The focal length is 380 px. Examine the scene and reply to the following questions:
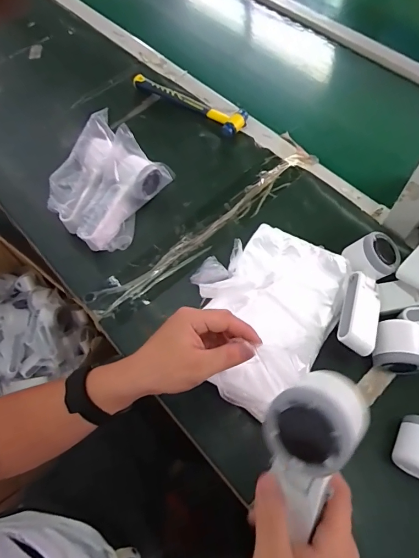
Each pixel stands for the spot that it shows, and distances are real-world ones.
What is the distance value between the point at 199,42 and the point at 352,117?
2.255 ft

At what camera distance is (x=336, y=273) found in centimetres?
49.6

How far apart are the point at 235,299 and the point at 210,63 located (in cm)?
136.6

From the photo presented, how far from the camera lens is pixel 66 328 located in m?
0.960

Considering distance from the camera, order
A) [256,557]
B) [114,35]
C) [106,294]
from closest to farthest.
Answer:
1. [256,557]
2. [106,294]
3. [114,35]

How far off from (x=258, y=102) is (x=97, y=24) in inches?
35.60

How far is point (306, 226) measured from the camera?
23.32 inches

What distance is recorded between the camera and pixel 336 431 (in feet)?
0.798

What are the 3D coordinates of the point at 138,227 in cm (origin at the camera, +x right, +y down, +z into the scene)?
(-11.3, -8.2, 61.1)

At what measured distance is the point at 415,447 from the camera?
0.404m

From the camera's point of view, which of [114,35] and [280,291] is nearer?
[280,291]

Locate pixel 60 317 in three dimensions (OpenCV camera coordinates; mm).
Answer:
(-375, 96, 960)

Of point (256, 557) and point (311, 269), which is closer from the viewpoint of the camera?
point (256, 557)

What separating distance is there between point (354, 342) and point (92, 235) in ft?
1.242

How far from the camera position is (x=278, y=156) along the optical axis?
658mm

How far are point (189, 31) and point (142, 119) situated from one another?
911mm

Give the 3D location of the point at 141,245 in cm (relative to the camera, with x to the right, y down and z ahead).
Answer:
(-10.7, -5.3, 59.5)

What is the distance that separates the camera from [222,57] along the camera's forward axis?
1.503 m

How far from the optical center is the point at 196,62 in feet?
4.937

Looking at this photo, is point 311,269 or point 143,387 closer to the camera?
point 143,387

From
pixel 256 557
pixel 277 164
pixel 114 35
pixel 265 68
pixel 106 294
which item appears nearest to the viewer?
pixel 256 557

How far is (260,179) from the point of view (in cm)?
63.2

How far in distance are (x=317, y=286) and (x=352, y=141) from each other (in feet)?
4.462
